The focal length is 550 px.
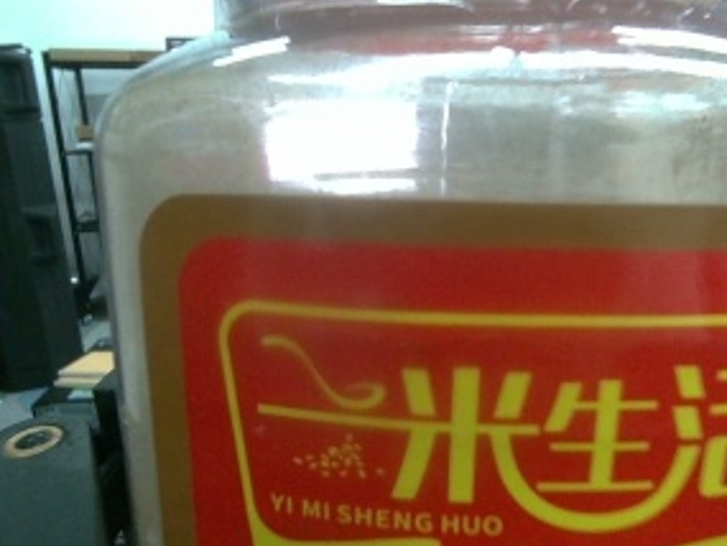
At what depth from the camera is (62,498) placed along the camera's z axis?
67mm

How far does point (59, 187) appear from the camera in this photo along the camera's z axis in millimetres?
2603

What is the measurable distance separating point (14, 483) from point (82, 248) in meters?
2.983

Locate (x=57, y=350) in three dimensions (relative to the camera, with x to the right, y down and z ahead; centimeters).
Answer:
(-113.2, 28.9, 209.4)

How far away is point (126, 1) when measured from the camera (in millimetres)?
2602

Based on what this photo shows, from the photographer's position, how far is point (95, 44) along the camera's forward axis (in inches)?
103.73

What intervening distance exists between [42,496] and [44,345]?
2275 mm

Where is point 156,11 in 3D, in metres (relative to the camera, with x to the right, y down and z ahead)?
(-0.962, -1.221, 2.619)

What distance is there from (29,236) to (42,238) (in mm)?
68

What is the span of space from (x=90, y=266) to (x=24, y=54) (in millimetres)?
1151

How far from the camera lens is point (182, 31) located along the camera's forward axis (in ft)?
8.681

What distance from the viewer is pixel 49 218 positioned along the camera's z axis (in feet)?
6.736

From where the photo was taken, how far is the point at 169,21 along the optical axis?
2.634 m

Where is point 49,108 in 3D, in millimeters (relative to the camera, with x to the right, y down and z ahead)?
(-1418, -745, 2561)

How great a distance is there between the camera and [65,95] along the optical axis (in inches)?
107.32

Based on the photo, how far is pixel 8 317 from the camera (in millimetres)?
1989
